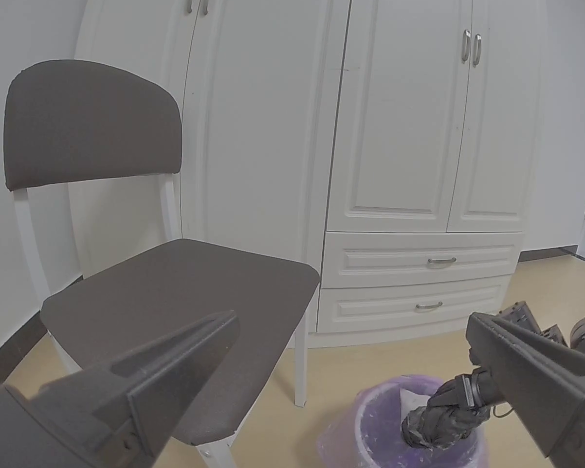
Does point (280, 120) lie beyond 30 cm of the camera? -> Yes
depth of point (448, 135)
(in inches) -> 24.0 in
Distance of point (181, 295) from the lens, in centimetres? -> 40.1 cm
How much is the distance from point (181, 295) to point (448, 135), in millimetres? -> 769 mm
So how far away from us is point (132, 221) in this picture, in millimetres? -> 690 mm
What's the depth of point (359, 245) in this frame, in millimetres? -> 721 mm
